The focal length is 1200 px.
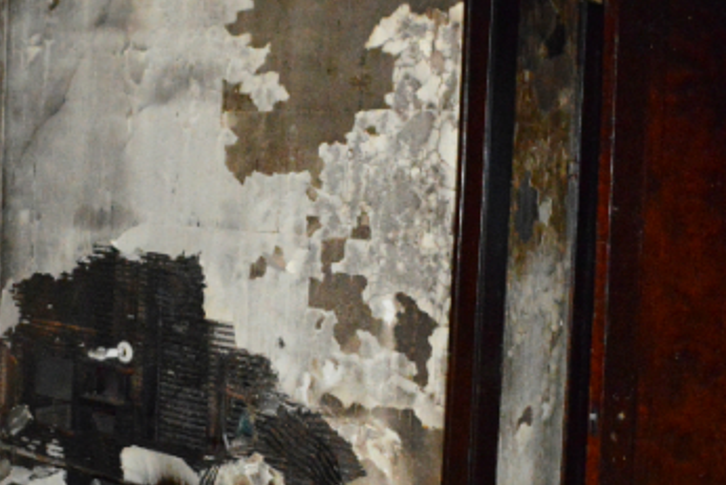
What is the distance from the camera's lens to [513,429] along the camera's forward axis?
4238 millimetres

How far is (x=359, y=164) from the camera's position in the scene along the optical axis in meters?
4.22

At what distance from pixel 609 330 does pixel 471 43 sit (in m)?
1.35

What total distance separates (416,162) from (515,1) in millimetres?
618

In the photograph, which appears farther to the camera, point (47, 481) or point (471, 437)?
point (47, 481)

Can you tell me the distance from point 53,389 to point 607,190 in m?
3.21

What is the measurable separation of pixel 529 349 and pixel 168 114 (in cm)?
175

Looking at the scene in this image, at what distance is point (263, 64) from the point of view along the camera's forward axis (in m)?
4.53

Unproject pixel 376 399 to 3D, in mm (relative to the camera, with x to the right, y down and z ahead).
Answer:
(47, 547, 4185)

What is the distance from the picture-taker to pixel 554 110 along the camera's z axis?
14.1 ft

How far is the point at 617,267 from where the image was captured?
9.50 feet

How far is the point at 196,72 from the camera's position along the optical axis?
4.76m

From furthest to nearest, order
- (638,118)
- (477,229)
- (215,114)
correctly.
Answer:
1. (215,114)
2. (477,229)
3. (638,118)

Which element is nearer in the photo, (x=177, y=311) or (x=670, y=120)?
(x=670, y=120)

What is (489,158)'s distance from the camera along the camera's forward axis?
13.0 ft

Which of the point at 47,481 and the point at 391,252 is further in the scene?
the point at 47,481

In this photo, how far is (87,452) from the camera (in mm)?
5124

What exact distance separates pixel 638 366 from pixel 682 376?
0.53ft

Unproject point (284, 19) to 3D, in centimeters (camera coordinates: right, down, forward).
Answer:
(-29, -82, 447)

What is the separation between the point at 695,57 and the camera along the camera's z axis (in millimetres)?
3008

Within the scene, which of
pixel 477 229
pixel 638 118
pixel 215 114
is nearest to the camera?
pixel 638 118

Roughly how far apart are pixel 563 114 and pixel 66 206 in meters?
2.26

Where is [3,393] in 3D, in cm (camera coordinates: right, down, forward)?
(-166, 70, 551)
